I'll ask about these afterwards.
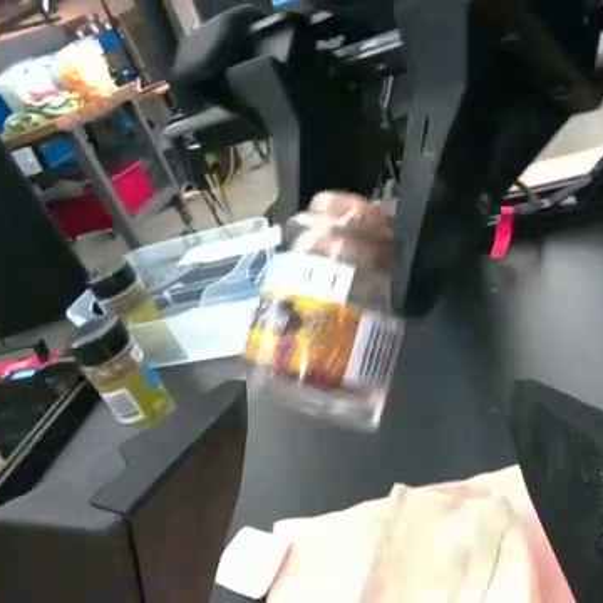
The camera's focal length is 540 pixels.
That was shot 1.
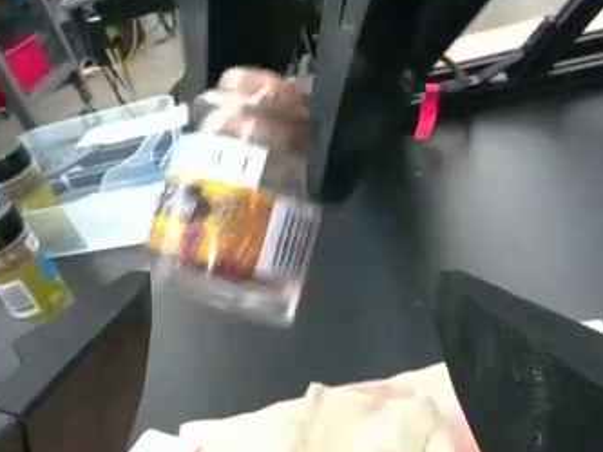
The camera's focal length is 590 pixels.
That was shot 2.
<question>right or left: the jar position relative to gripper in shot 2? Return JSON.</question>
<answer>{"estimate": "left"}</answer>
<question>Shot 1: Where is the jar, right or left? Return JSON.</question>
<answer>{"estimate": "left"}</answer>
